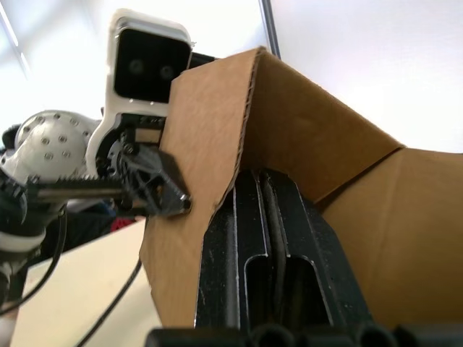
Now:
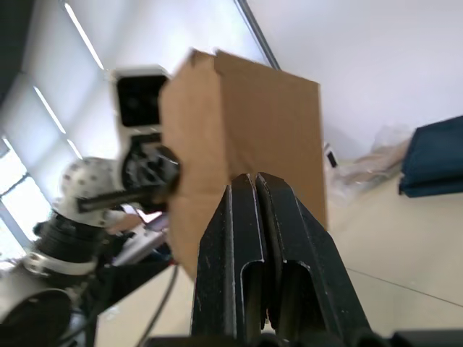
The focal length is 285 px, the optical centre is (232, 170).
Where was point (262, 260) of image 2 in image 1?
on the gripper
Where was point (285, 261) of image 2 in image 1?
on the gripper
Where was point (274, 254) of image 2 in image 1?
on the gripper
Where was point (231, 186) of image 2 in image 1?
on the gripper
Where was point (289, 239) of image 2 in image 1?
on the gripper
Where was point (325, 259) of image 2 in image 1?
on the gripper
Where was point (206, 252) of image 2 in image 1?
on the gripper
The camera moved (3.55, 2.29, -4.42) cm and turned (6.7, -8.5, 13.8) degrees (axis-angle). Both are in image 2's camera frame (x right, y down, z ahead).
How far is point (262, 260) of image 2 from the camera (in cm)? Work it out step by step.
Same point in image 1: it moves with the camera, so can't triangulate
Estimated depth ≈ 5.9 cm
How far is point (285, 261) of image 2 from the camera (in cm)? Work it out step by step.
Same point in image 1: it moves with the camera, so can't triangulate
Estimated depth ≈ 5.9 cm
